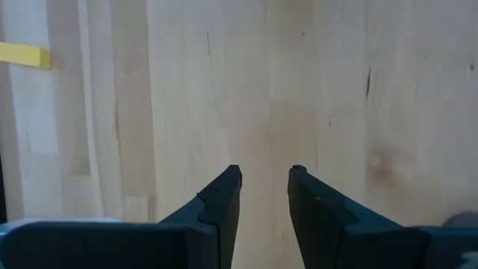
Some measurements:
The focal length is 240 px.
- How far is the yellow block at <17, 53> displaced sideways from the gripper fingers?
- left by 11.9 in
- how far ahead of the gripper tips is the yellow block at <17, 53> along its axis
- ~9.2 in
